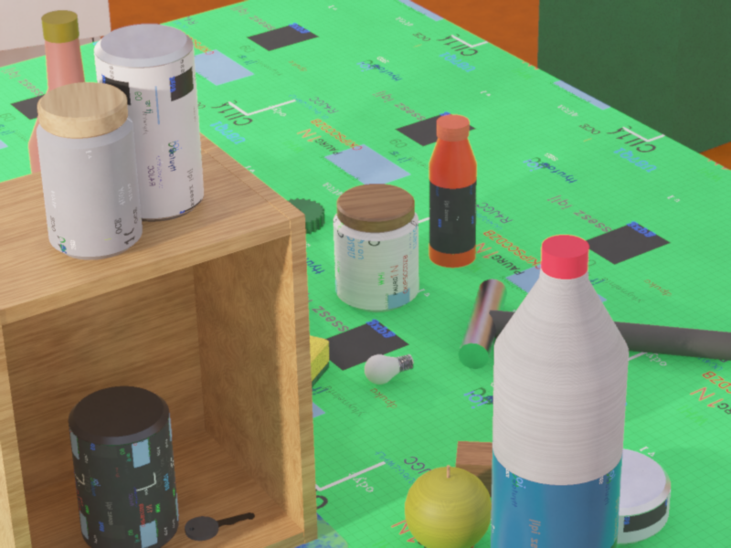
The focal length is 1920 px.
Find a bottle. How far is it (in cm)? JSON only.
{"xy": [558, 412], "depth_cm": 123.4}
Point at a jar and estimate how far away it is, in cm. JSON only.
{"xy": [376, 247], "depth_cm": 170.9}
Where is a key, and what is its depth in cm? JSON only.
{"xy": [210, 525], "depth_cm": 145.8}
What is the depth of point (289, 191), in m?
1.96
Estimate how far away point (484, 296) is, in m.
1.72
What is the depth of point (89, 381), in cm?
148.8
